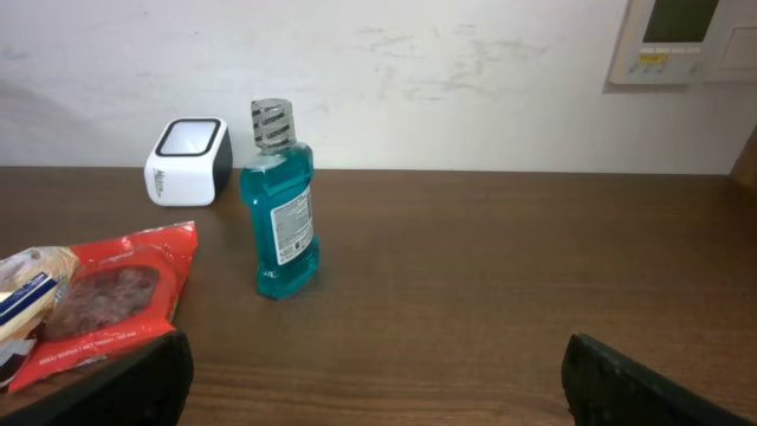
For the packet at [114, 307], the stationary target, which direction must the blue bottle be moved horizontally in the image?
=> left
The packet remains still. In the picture, must the blue bottle travel down or up to get to it?
=> down
Would the fingertips go beyond being level with the blue bottle if the gripper moved 10cm the way it points? Write 1 for yes and 0 for no.
=> 0
